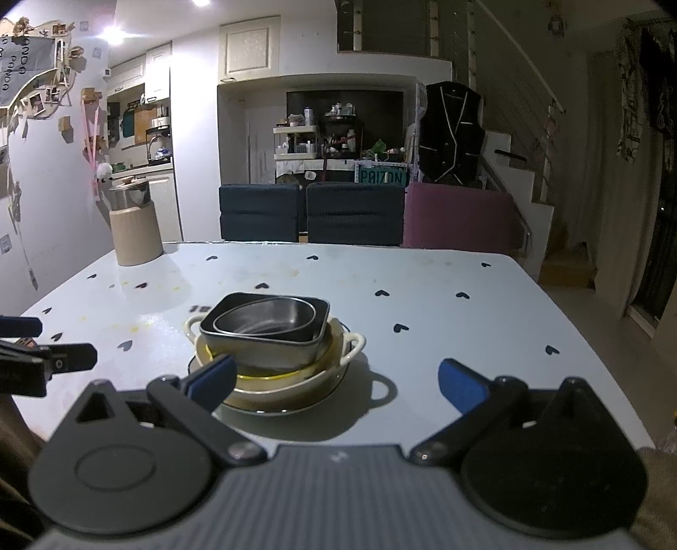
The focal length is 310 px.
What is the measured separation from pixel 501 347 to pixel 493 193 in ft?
5.975

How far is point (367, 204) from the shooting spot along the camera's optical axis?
1176 millimetres

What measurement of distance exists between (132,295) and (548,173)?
8.528ft

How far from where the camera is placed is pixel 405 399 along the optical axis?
0.357 meters

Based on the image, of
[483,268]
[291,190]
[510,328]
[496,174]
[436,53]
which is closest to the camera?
[510,328]

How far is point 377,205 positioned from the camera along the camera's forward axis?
1177mm

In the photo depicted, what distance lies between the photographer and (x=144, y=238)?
27.54 inches

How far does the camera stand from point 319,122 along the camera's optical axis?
209.2 centimetres

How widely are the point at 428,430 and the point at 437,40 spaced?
229.3 centimetres

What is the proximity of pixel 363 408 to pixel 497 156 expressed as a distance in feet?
7.120

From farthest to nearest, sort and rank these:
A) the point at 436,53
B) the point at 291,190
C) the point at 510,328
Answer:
the point at 436,53 > the point at 291,190 > the point at 510,328

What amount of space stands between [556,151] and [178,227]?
3168 millimetres

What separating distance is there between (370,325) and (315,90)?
2345 mm

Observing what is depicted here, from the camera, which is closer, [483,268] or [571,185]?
[483,268]

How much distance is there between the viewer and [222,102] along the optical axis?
1930mm

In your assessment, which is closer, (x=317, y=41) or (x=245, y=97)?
(x=317, y=41)

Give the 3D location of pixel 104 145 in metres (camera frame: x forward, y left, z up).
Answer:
(1.018, 1.086, 0.669)

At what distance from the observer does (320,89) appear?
212.3 centimetres

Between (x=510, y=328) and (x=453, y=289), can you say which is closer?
(x=510, y=328)

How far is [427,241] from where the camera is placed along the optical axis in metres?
1.952

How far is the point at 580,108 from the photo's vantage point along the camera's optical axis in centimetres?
177.0

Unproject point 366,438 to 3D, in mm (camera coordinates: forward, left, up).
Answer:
(307, -27, -157)

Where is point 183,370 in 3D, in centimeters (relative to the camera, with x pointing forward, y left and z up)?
(39.0, 22.0, -11.1)
